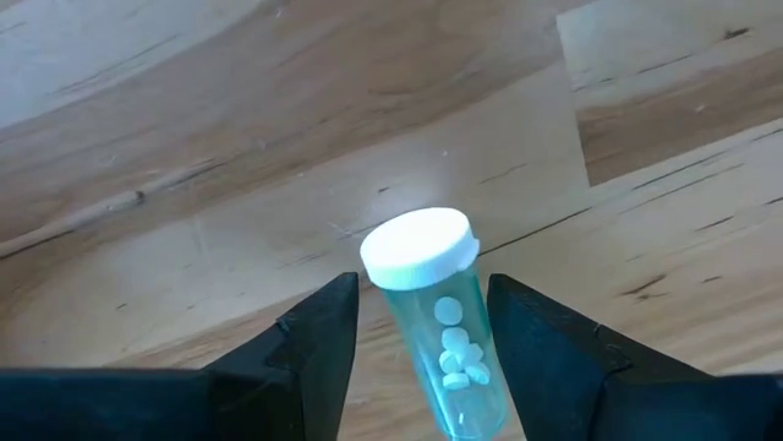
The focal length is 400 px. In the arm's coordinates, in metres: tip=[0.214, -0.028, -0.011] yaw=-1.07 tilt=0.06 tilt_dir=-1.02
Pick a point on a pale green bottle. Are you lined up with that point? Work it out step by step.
Pale green bottle: at (436, 320)
Going straight down, the gripper lands at: (430, 293)
Gap right in the picture ≈ 0.000 m
Gap up in the picture ≈ -0.002 m
Picture right, in the arm's axes = (cos(yaw), sin(yaw)) = (cos(-1.07), sin(-1.07)) = (0.480, -0.877)
Picture up, in the arm's axes = (-sin(yaw), cos(yaw)) = (0.877, 0.480)
Move = gap right · picture right + gap up · picture up = 0.000 · (0.480, -0.877) + (-0.002) · (0.877, 0.480) = (-0.002, -0.001) m
Target = tip + move = (0.214, -0.028) + (-0.002, -0.001) = (0.212, -0.029) m
Distance to move = √((-0.002)² + (-0.001)²) = 0.002 m
Lined up (within 0.02 m)? 0.002 < 0.02, so yes
